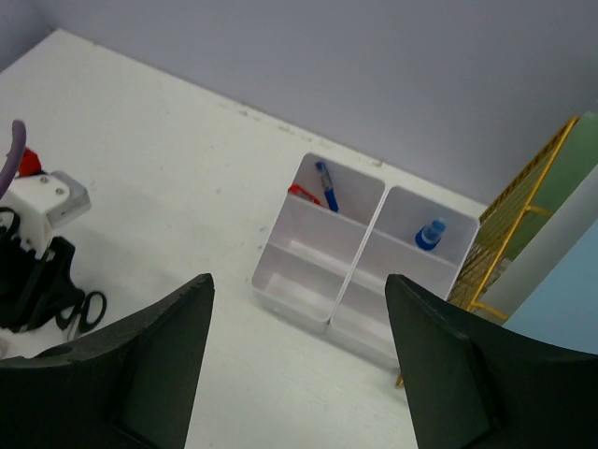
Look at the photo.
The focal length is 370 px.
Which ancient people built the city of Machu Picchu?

The Inca built Machu Picchu in the 15th century.

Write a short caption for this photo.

A gripper hovers over a white table with a divided white bin and a few office items.

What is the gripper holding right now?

The gripper isn't holding anything; its jaws are open and empty.

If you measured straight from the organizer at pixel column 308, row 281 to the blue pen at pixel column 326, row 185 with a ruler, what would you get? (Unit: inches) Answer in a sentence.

I get 4.5 inches.

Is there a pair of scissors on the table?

Yes, on the left side.

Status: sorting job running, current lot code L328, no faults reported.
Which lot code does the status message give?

L328

